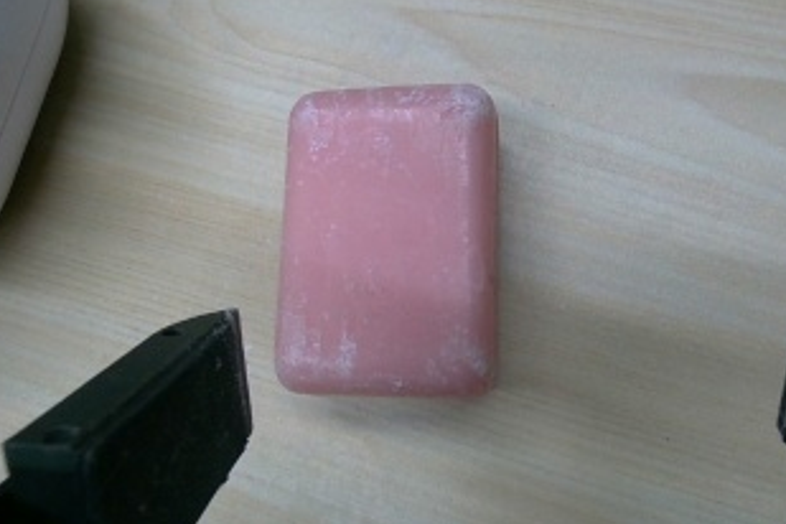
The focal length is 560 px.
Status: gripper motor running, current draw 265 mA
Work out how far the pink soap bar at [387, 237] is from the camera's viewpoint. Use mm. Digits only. 130
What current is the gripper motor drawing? The gripper motor is drawing 265 mA.
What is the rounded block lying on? It is lying on a pale surface with a wood grain pattern.
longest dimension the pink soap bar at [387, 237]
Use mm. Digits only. 75
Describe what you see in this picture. A pink, soap-like block with whitish marks lies on a light wood-grain surface, with a black gripper finger at the lower left and part of a pale object at the upper left.
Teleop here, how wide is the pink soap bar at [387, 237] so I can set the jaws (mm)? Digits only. 52
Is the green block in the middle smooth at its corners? The block in the middle is pink, not green, and its corners are rounded.
